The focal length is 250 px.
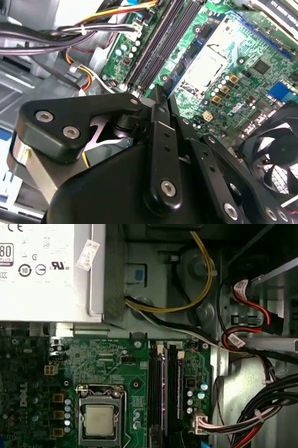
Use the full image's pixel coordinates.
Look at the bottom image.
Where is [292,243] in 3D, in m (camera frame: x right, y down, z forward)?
(0.088, -0.056, 0.151)

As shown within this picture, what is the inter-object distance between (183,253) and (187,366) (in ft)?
0.415

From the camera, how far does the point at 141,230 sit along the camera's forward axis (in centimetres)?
24.5

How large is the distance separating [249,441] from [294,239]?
0.165 meters

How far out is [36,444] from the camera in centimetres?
26.8

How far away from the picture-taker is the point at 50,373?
10.47 inches

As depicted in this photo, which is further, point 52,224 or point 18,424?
point 18,424

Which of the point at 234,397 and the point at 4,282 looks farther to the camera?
the point at 234,397

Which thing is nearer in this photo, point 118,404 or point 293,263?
point 293,263

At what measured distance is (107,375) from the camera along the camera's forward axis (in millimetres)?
269

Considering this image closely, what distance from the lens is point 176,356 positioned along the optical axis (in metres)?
0.257

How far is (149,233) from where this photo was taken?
0.832 feet

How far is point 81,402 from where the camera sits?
0.263m

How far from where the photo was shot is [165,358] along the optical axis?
0.865ft

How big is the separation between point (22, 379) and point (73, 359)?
0.060 metres

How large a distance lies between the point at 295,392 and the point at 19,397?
26.9cm

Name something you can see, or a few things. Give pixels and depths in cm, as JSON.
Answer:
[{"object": "small slanted sticker", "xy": [88, 254], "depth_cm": 12.8}]

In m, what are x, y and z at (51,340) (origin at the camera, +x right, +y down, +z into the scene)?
(-0.106, 0.004, 0.270)
